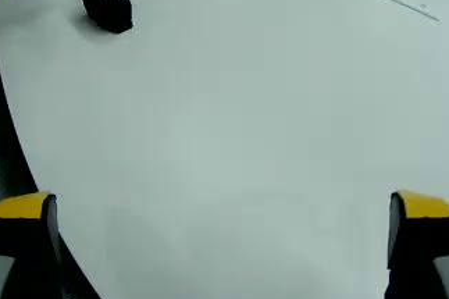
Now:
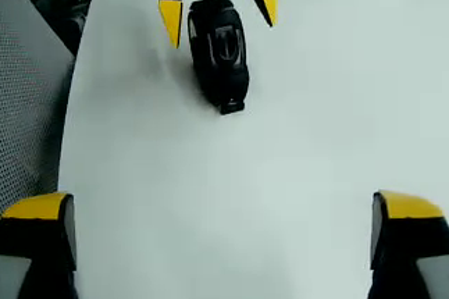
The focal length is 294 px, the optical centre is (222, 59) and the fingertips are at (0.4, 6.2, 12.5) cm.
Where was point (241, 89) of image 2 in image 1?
[127, 12]
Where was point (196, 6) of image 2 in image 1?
out of view
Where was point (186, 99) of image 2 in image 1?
[86, 32]
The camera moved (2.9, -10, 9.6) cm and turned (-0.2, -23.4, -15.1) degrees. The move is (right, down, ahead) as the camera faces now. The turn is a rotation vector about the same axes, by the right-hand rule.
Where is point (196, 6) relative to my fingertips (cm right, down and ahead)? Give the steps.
In image 1: out of view, so can't triangulate
Estimated depth ≈ 28.6 cm
Right of the camera ≈ -2.6 cm
Down from the camera ≈ -5.3 cm
Offset = (right, down, depth) - fingertips = (-2.6, -5.3, 28.6) - (0.4, 6.2, 12.5) = (-3.0, -11.5, 16.1) cm
If I closed now, would that point be between the fingertips? no
